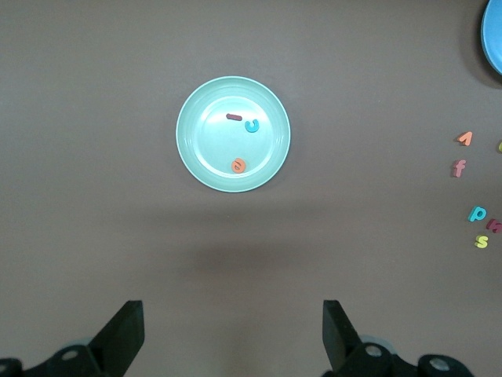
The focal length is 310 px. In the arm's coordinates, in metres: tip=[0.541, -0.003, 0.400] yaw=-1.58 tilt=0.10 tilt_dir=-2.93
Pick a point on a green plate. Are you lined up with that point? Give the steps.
Green plate: pixel (212, 137)
Where the gripper would land: (242, 187)
Error right in the image ≈ -0.054 m
Error up in the image ≈ 0.088 m
Image right, in the arm's axes = (cos(yaw), sin(yaw)) = (cos(-1.58), sin(-1.58)) = (-0.009, -1.000)
Image up, in the arm's axes = (-sin(yaw), cos(yaw)) = (1.000, -0.009)
Move = error right × image right + error up × image up = -0.054 × (-0.009, -1.000) + 0.088 × (1.000, -0.009) = (0.088, 0.053) m
Target = tip + move = (0.541, -0.003) + (0.088, 0.053) = (0.629, 0.050) m
Distance to move = √(0.088² + 0.053²) = 0.103 m
Lined up (within 0.02 m)? 0.103 ≥ 0.02, so no
